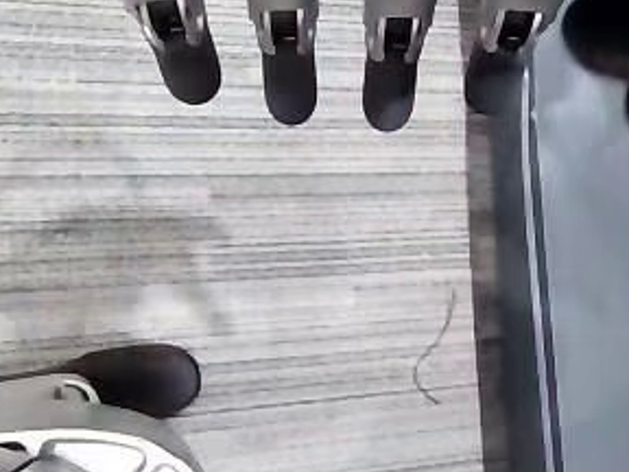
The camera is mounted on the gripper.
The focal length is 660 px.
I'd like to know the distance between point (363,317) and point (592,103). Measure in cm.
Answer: About 28.2 cm, straight-line.
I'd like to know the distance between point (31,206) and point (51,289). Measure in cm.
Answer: About 7.2 cm, straight-line.
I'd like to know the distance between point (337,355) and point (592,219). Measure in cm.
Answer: About 26.0 cm, straight-line.
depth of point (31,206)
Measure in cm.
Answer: Around 58.3 cm.
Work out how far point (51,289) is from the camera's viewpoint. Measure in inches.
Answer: Looks like 22.7 in.
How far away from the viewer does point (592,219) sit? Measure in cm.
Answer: Estimated at 56.3 cm.
